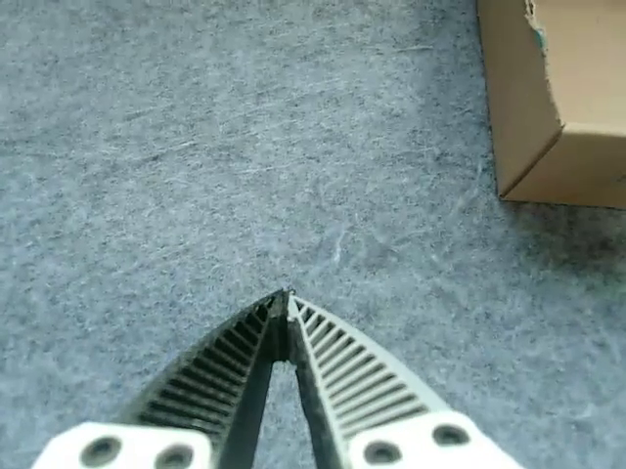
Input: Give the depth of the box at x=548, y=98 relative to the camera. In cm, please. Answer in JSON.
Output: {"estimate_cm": 15.2}
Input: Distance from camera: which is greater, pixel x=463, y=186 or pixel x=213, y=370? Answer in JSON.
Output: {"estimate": "pixel x=463, y=186"}
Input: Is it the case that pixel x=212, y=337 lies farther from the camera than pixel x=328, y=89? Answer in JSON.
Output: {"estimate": false}
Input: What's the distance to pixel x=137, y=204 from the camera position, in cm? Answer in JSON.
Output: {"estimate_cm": 18.9}
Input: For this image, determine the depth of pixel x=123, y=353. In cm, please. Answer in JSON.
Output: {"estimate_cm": 16.4}
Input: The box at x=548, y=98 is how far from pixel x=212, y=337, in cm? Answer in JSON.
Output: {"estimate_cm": 13.5}
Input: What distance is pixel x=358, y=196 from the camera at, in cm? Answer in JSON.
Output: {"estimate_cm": 18.9}
